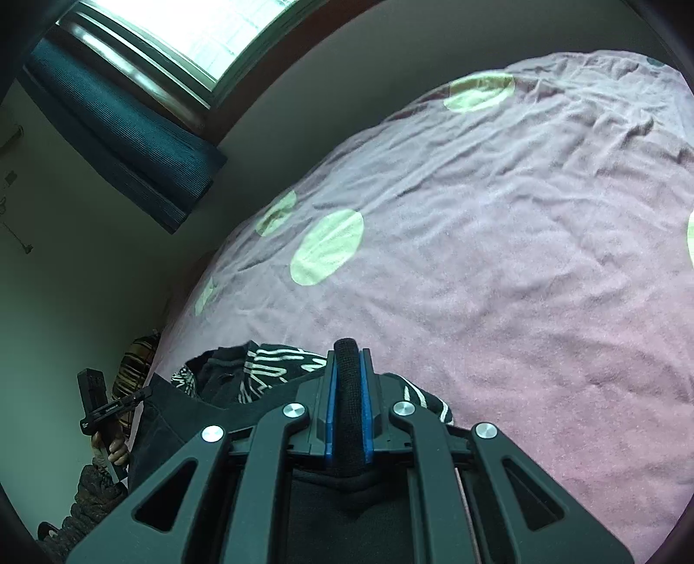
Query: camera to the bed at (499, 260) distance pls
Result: around 144 millimeters
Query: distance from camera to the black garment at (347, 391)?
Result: around 101 millimeters
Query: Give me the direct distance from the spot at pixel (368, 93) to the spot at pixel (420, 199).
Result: around 390 millimeters
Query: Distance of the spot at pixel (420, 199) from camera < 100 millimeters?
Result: no
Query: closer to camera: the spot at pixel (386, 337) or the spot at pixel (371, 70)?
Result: the spot at pixel (386, 337)
